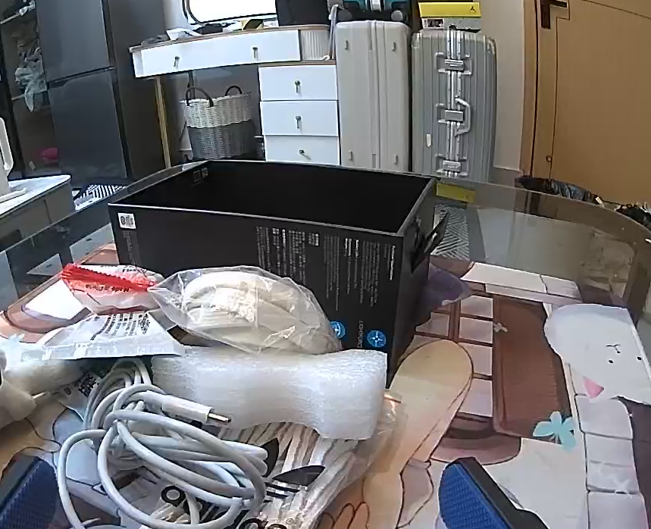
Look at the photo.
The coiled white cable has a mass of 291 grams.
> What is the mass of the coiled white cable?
291 grams
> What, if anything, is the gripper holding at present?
The gripper does not appear to be holding anything, as the space between its blue-tipped fingers shows only items lying on the table.
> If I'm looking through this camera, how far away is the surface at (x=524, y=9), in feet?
6
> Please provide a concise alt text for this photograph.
An open black box sits on a table behind a coiled white cable and several items in plastic packaging, with furniture and suitcases in the background.
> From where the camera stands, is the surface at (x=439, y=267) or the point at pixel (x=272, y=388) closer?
point at pixel (x=272, y=388)
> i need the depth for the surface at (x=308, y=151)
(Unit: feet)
7
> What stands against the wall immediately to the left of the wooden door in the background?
A silver-grey hard-shell suitcase stands there.
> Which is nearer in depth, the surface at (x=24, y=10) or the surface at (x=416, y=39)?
surface at (x=416, y=39)
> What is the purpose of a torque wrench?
A torque wrench is used to tighten a fastener to a specified torque.
